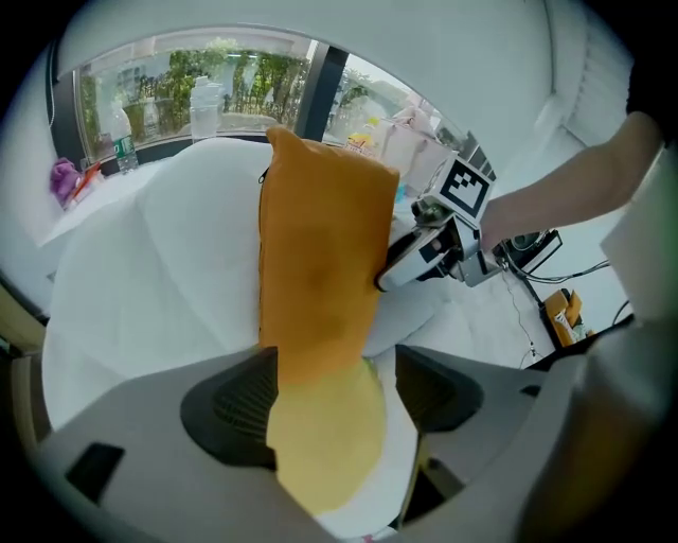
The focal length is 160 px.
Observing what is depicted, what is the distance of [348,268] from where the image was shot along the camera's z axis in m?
0.218

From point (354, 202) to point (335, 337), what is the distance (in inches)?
8.08

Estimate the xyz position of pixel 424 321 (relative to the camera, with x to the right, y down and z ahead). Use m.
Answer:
(0.196, 0.117, 0.334)

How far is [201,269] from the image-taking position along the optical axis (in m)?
0.203

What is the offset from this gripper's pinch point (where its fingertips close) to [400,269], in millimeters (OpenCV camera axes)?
(65, -55, 71)

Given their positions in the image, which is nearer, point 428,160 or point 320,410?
point 320,410

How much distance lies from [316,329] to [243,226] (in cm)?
19.3

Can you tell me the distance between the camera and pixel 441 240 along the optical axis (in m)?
0.167

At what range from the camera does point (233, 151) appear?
0.645ft

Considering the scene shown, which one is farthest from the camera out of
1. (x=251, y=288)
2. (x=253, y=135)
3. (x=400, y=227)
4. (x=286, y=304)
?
(x=253, y=135)

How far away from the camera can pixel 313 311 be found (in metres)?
0.219

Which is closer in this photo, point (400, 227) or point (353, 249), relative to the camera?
point (353, 249)

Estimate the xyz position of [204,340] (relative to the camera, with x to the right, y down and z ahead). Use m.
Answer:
(-0.235, 0.123, 0.218)

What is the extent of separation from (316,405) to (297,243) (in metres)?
0.280

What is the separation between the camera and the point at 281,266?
190 mm

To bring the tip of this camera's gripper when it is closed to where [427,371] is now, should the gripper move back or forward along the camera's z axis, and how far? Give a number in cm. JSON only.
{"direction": "back", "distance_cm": 5.6}

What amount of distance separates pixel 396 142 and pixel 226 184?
2.164ft

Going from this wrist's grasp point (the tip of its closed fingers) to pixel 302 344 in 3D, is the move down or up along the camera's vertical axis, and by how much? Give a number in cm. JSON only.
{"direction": "down", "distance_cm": 5.9}

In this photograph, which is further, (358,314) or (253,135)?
(253,135)

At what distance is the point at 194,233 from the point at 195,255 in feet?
0.105

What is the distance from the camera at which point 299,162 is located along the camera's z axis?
162 mm

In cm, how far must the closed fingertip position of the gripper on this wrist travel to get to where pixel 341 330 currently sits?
14.2

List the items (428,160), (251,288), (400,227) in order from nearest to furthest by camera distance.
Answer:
1. (251,288)
2. (400,227)
3. (428,160)

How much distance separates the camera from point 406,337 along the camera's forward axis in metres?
0.328

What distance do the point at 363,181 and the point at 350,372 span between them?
0.339 m

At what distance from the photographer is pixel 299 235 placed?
186 millimetres

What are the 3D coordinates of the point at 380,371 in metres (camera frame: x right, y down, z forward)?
(0.091, 0.219, 0.308)
